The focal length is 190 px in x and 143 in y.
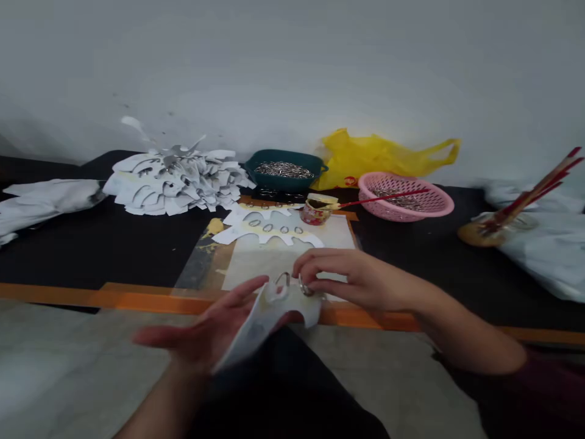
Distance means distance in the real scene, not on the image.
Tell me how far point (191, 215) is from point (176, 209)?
0.924 m

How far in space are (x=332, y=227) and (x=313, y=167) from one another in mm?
291

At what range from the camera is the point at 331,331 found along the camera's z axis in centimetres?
101.6

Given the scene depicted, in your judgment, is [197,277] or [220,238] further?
[220,238]

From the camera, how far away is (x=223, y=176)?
446mm

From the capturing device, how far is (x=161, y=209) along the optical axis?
16.18 inches

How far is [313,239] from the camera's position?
433 millimetres

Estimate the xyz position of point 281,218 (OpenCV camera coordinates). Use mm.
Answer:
(-29, -5, 475)

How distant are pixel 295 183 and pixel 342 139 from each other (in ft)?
0.679

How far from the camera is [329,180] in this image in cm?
58.5

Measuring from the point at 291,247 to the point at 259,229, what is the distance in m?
0.090

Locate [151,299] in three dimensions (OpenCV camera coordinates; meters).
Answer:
(-0.220, 0.166, 0.275)

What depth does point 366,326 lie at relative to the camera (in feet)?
1.039

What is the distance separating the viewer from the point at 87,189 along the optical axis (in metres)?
0.372

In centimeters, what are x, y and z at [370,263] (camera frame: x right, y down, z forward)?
(7.2, 5.4, 18.9)

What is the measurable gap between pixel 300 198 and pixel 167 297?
0.437m

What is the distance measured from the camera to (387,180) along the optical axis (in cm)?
63.3

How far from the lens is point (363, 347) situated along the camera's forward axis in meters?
0.976

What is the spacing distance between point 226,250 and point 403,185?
0.590 metres
